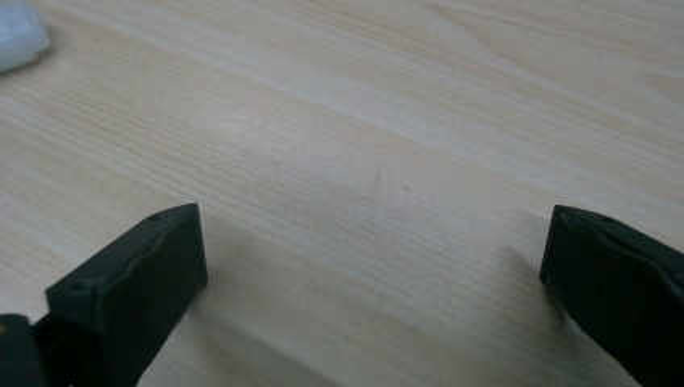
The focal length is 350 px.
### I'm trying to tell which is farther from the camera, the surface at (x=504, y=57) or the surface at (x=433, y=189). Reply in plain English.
For the surface at (x=504, y=57) versus the surface at (x=433, y=189), the deeper object is the surface at (x=504, y=57).

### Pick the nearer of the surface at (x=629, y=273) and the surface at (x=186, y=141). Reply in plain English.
In this photo, of the surface at (x=629, y=273) and the surface at (x=186, y=141), the one closer to the camera is the surface at (x=629, y=273).

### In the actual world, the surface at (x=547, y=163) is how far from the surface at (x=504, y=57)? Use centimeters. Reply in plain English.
A straight line from the surface at (x=547, y=163) to the surface at (x=504, y=57) would be 4.9 cm long.

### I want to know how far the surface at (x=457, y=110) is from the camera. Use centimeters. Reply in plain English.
Measured from the camera, the surface at (x=457, y=110) is 12.5 cm away.

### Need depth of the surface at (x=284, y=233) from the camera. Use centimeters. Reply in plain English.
The z-distance from the camera to the surface at (x=284, y=233) is 10.5 cm.

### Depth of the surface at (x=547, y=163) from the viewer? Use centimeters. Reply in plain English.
Along the camera's viewing axis, the surface at (x=547, y=163) is 11.6 cm out.

